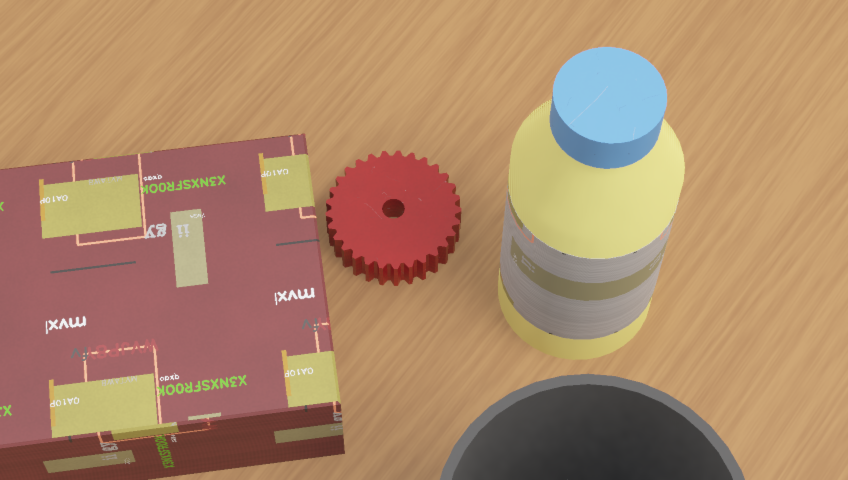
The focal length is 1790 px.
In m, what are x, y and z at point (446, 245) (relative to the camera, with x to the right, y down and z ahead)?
(0.007, 0.002, 0.565)

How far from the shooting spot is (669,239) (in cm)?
58.1

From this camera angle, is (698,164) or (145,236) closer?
(145,236)

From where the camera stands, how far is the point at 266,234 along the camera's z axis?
0.54 m

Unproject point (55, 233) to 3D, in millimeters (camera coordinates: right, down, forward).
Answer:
(-110, -2, 535)

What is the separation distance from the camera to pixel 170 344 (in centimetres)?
51.8

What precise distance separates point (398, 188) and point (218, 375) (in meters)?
0.10

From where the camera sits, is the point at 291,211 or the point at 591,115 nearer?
the point at 591,115

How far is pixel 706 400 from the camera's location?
1.818ft

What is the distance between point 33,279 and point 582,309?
162 mm

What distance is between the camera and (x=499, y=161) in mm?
594

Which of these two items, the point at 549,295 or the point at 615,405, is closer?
the point at 615,405

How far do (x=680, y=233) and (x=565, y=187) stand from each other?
4.27 inches

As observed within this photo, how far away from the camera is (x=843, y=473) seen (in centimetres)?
54.3

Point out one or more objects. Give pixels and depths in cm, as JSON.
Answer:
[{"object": "bottle", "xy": [589, 207], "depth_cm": 48.4}]

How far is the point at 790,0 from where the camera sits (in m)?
0.63

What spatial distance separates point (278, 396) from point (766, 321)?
161mm

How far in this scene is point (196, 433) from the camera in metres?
0.51
